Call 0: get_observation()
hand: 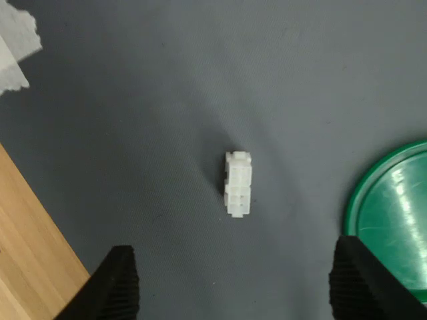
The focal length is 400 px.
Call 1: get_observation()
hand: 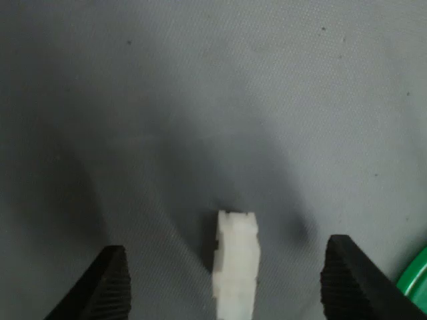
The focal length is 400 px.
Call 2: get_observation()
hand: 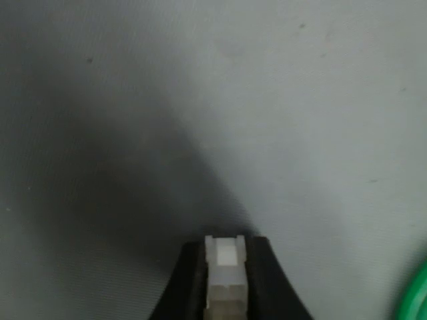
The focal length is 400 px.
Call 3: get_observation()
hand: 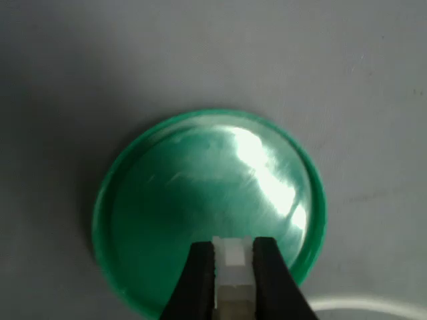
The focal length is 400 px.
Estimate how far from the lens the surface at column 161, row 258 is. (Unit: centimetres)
15.6 cm.
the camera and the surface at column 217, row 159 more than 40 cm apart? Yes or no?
No.
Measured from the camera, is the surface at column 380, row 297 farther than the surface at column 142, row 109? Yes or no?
Yes.
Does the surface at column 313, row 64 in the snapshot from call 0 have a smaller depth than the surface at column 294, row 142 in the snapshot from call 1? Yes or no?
No.
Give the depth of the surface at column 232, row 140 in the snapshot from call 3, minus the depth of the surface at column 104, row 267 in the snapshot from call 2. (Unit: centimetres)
2.4 cm.
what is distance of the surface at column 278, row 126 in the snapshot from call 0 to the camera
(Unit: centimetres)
19.0 cm.
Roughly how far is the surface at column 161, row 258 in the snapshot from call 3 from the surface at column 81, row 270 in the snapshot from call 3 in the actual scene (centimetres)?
3.0 cm.
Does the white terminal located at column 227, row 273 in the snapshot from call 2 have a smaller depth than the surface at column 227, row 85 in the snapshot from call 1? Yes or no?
Yes.
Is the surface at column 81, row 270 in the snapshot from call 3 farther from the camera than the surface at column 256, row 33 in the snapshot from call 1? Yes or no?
Yes.
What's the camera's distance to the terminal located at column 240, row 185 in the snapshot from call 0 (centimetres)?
17.5 cm.
